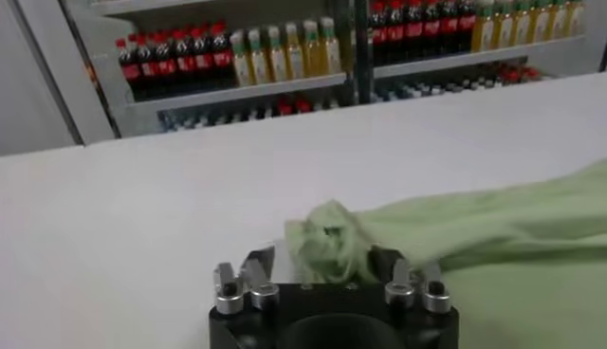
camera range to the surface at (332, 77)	123 centimeters
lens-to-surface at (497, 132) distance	43 centimeters
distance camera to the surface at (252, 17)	142 centimeters
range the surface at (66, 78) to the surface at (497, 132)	213 centimeters
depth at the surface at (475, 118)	49 centimeters
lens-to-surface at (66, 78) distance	175 centimeters
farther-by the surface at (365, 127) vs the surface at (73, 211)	12 centimeters
